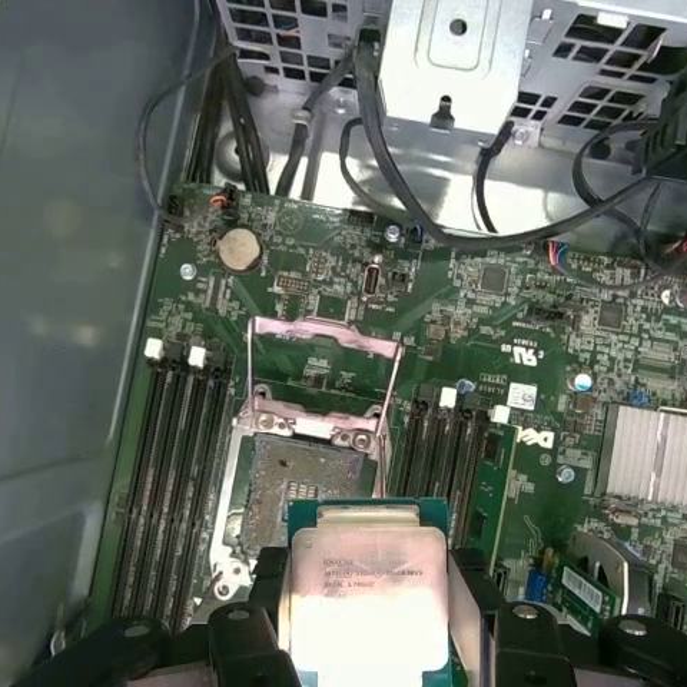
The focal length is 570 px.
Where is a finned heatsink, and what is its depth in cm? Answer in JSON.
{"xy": [656, 454], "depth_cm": 25.6}
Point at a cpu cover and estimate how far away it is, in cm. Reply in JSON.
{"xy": [329, 334], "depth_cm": 26.8}
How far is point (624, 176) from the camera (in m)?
0.289
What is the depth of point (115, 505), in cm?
26.9
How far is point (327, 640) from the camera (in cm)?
15.2
